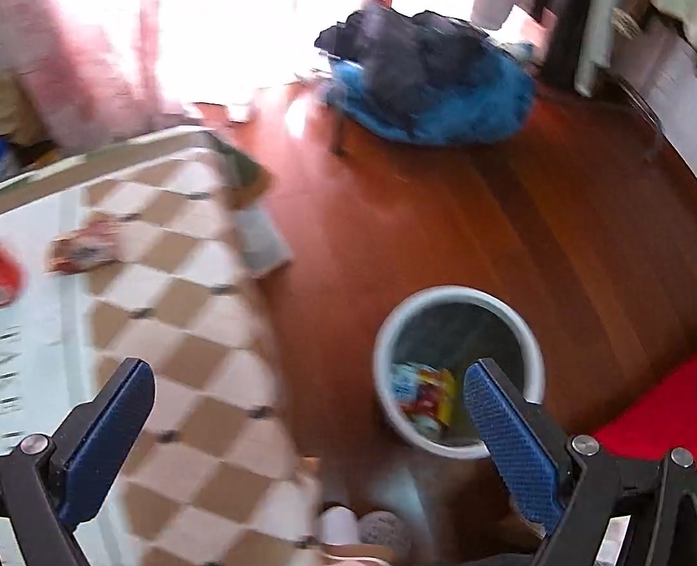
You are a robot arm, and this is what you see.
Q1. Point to the checkered tablecloth, then give the depth in cm. Answer "N/A" if you can't see it.
A1. (201, 327), 34.1 centimetres

Q2. More than 20 centimetres between the camera and the snack wrapper seen at (85, 253)? Reply YES or NO. Answer "N/A" if you can't see it.
A2. YES.

